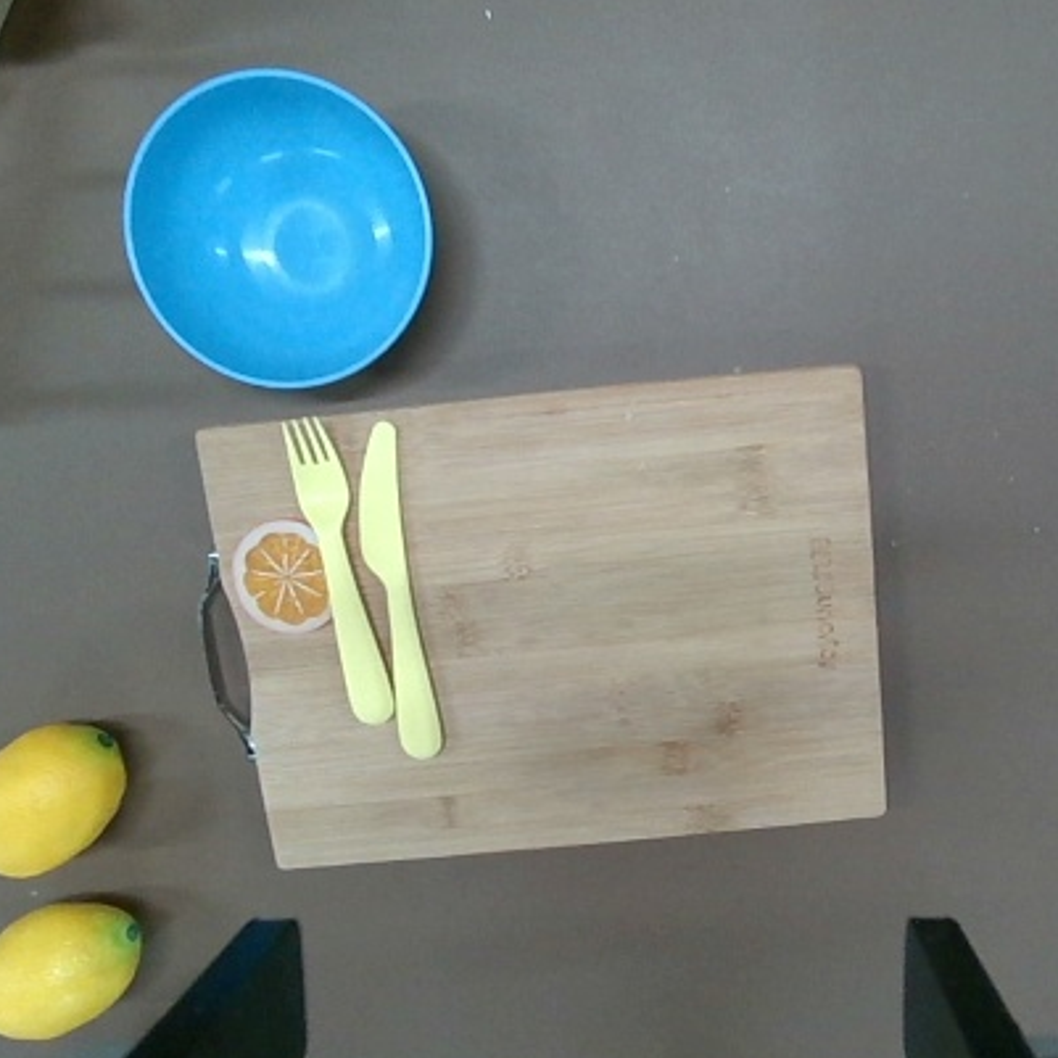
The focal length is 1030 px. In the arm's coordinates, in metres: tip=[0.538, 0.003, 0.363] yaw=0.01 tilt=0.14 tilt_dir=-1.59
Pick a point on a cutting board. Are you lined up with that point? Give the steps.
Cutting board: at (642, 558)
Going straight down, the gripper lands at: (652, 518)
Gap right in the picture ≈ -0.006 m
Gap up in the picture ≈ -0.021 m
Picture right, in the arm's axes = (cos(yaw), sin(yaw)) = (cos(0.01), sin(0.01)) = (1.000, 0.010)
Picture up, in the arm's axes = (-sin(yaw), cos(yaw)) = (-0.010, 1.000)
Move = gap right × picture right + gap up × picture up = -0.006 × (1.000, 0.010) + (-0.021) × (-0.010, 1.000) = (-0.006, -0.021) m
Goal = tip + move = (0.538, 0.003) + (-0.006, -0.021) = (0.532, -0.018) m
Length of the move = √((-0.006)² + (-0.021)²) = 0.022 m
Lined up (within 0.02 m)? 0.022 ≥ 0.02, so no
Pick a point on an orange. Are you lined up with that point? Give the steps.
Orange: at (278, 558)
Going straight down, the gripper lands at: (652, 518)
Gap right in the picture ≈ -0.188 m
Gap up in the picture ≈ -0.015 m
Picture right, in the arm's axes = (cos(yaw), sin(yaw)) = (cos(0.01), sin(0.01)) = (1.000, 0.010)
Picture up, in the arm's axes = (-sin(yaw), cos(yaw)) = (-0.010, 1.000)
Move = gap right × picture right + gap up × picture up = -0.188 × (1.000, 0.010) + (-0.015) × (-0.010, 1.000) = (-0.188, -0.017) m
Goal = tip + move = (0.538, 0.003) + (-0.188, -0.017) = (0.350, -0.014) m
Length of the move = √((-0.188)² + (-0.017)²) = 0.189 m
Lined up (within 0.02 m)? 0.189 ≥ 0.02, so no
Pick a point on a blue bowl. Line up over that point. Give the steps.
Blue bowl: at (278, 225)
Going straight down, the gripper lands at: (652, 518)
Gap right in the picture ≈ -0.175 m
Gap up in the picture ≈ 0.144 m
Picture right, in the arm's axes = (cos(yaw), sin(yaw)) = (cos(0.01), sin(0.01)) = (1.000, 0.010)
Picture up, in the arm's axes = (-sin(yaw), cos(yaw)) = (-0.010, 1.000)
Move = gap right × picture right + gap up × picture up = -0.175 × (1.000, 0.010) + 0.144 × (-0.010, 1.000) = (-0.176, 0.142) m
Goal = tip + move = (0.538, 0.003) + (-0.176, 0.142) = (0.362, 0.145) m
Length of the move = √((-0.176)² + 0.142²) = 0.226 m
Lined up already (within 0.02 m)? 0.226 ≥ 0.02, so no
